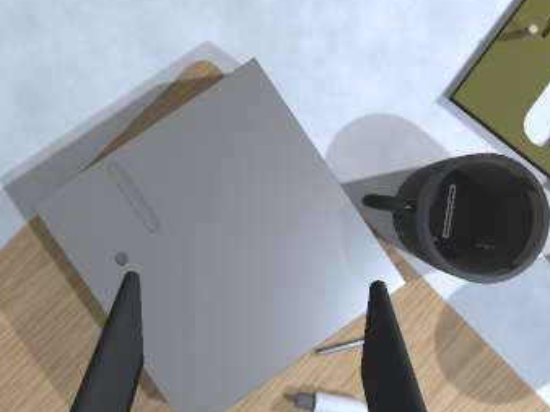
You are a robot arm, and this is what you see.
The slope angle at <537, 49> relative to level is 0 deg.
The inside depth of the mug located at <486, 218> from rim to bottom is 7.3cm.
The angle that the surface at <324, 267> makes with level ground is 0 deg.
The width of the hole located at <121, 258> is 0.9cm.
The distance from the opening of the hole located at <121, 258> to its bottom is 0.6cm.
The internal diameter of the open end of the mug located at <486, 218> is 7.5cm.
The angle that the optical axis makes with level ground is 84 deg.
